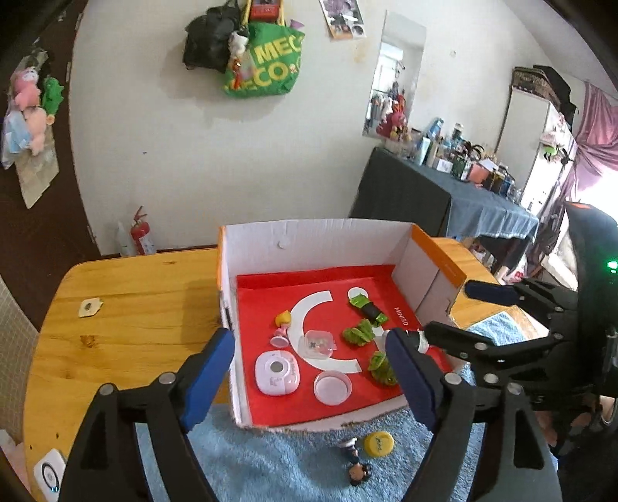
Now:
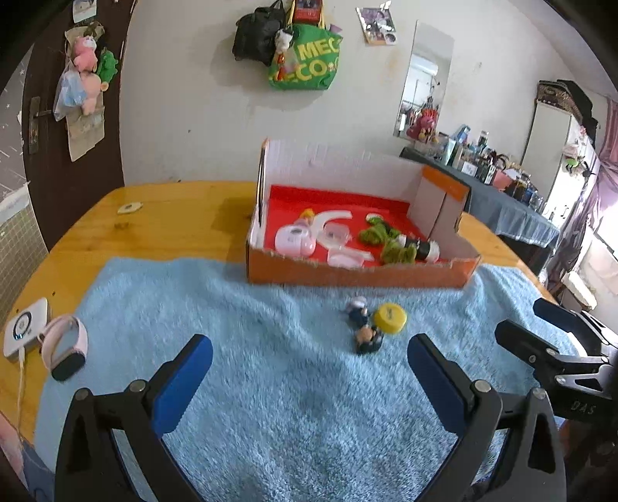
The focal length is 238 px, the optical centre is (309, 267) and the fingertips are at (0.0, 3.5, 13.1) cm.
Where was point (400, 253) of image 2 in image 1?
[388, 372]
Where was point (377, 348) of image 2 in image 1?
[368, 477]
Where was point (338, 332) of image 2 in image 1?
[334, 470]
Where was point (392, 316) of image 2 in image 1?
[380, 446]
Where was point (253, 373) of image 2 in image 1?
out of view
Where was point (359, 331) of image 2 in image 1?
[351, 467]
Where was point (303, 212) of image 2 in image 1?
[278, 315]
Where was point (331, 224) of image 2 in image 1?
[313, 331]
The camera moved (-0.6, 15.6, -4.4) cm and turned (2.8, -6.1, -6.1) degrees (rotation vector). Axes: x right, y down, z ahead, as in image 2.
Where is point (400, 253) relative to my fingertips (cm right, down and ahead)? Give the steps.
Same point in image 1: (388, 372)
Lens distortion: too large to triangulate
Estimated depth ≈ 27.0 cm
Right of the camera ≈ 10.9 cm
Down from the camera ≈ -1.8 cm
From the fingertips = (right, down, depth) - fingertips = (10.9, -1.8, 27.0) - (0.0, 3.5, 13.1) = (10.9, -5.3, 13.9) cm
Between the fingers? no
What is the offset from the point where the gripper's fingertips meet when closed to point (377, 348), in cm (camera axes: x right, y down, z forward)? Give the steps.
Same point in image 1: (368, 477)
Lens distortion: too large to triangulate
Estimated depth ≈ 18.9 cm
Right of the camera ≈ 5.8 cm
Down from the camera ≈ 6.9 cm
From the fingertips = (right, down, depth) - fingertips = (5.8, 6.9, 18.9) - (0.0, 3.5, 13.1) = (5.8, 3.4, 5.8) cm
Between the fingers? no
